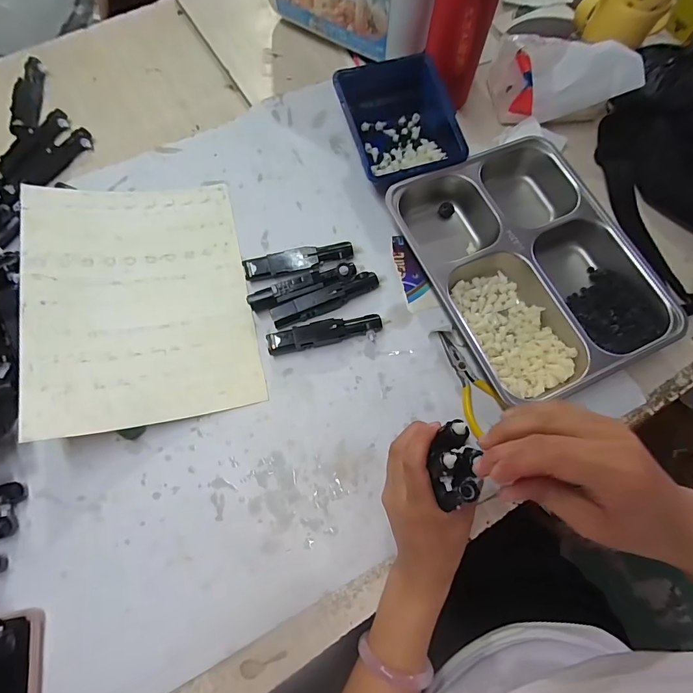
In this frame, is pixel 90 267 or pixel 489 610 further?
pixel 489 610

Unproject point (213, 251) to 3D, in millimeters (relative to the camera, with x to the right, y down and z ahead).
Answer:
(-151, -108, 465)

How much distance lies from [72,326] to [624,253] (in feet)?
1.855

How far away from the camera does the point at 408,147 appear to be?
483 mm

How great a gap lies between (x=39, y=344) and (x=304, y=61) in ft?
1.549

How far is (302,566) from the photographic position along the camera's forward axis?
35.4 cm

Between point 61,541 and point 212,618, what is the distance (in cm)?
15.9

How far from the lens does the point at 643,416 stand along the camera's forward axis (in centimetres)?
38.7

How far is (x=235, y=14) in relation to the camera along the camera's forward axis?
1.883 ft

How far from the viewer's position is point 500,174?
478 millimetres

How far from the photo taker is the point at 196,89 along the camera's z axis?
542 mm

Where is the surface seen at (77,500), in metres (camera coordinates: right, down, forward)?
(-0.253, 0.146, 0.381)

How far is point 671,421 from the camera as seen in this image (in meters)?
0.742

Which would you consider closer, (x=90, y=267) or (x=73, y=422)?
(x=73, y=422)

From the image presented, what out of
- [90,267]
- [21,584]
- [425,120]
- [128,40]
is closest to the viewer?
[21,584]

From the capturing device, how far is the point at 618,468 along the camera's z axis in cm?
19.7

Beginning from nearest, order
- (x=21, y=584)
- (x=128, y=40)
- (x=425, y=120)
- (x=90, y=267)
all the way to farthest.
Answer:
(x=21, y=584) → (x=90, y=267) → (x=425, y=120) → (x=128, y=40)

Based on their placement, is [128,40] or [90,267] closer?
[90,267]

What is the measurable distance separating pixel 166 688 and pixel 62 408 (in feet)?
0.832

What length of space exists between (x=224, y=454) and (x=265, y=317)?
14.8cm

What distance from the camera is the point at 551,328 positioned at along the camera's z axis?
0.401 meters

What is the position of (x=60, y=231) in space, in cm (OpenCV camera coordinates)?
(-30.0, -12.0, 43.6)

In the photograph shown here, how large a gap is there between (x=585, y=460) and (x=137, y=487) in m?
0.379
